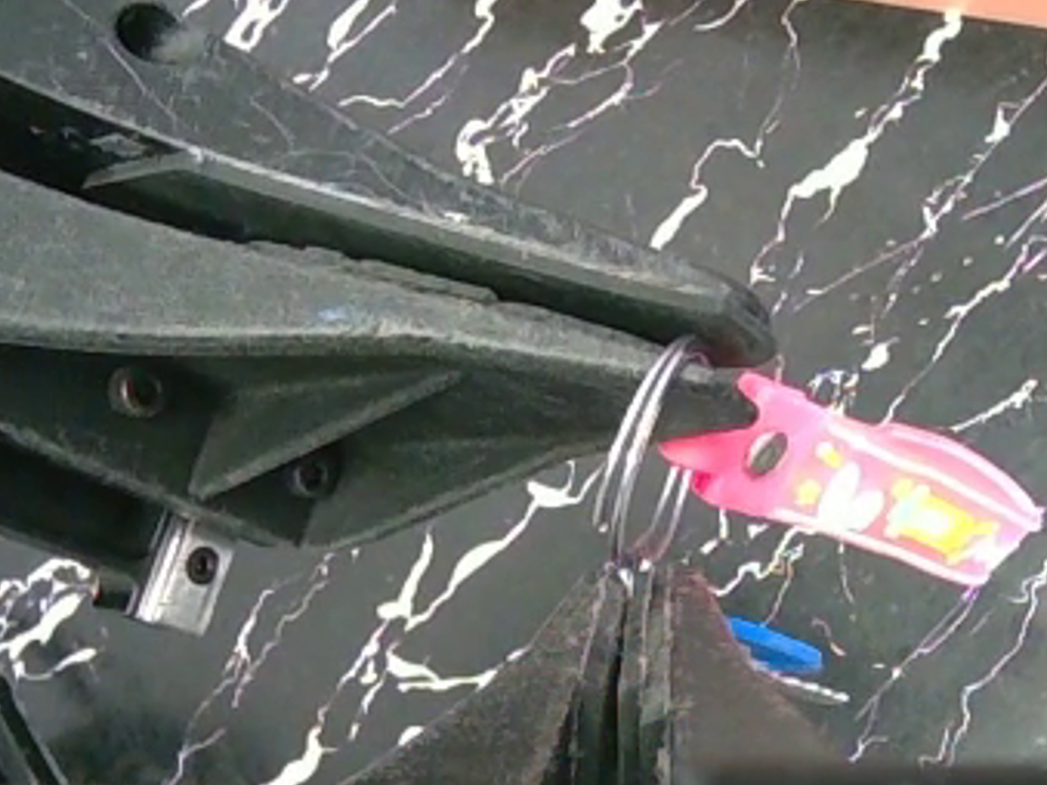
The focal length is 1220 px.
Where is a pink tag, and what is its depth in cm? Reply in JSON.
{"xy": [897, 489], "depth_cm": 16.7}
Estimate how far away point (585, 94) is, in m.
0.449
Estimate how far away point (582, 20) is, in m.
0.461
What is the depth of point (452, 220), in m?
0.143
